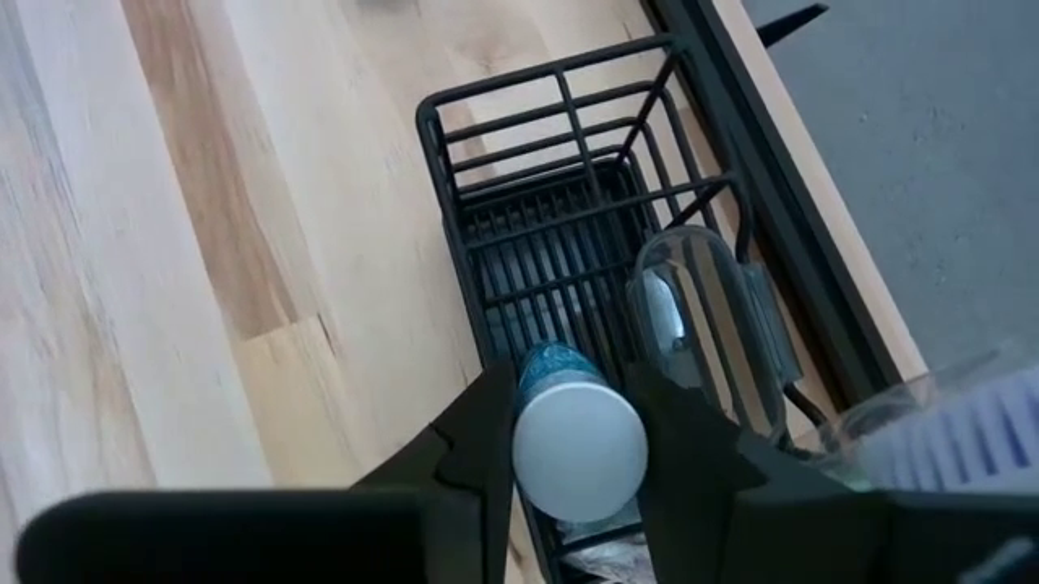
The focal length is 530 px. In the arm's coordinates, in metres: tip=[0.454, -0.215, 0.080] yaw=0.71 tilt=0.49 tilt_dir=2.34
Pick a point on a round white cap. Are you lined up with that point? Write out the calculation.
Round white cap: pixel (580, 450)
Going straight down, the gripper lands at: (570, 383)
Offset right in the image ≈ -0.001 m
Offset up in the image ≈ -0.009 m
Image right, in the arm's axes = (cos(yaw), sin(yaw)) = (cos(0.71), sin(0.71)) = (0.758, 0.652)
Image up, in the arm's axes = (-sin(yaw), cos(yaw)) = (-0.652, 0.758)
Move = offset right × image right + offset up × image up = -0.001 × (0.758, 0.652) + (-0.009) × (-0.652, 0.758) = (0.005, -0.007) m
New position = tip + move = (0.454, -0.215) + (0.005, -0.007) = (0.459, -0.222) m
Distance to move = √(0.005² + (-0.007)²) = 0.009 m
Lined up (within 0.02 m)? 0.009 < 0.02, so yes
